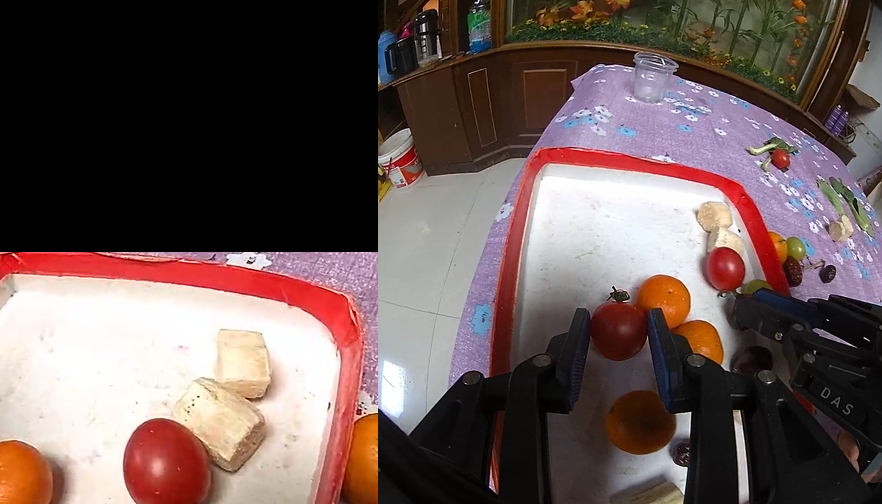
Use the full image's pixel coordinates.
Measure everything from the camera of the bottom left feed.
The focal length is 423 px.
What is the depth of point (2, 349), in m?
0.217
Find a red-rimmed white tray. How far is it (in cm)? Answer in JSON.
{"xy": [347, 349], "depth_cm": 16.0}
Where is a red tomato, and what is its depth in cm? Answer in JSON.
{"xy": [165, 466], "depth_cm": 13.2}
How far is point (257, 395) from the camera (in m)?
0.162
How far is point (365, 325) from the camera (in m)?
0.186
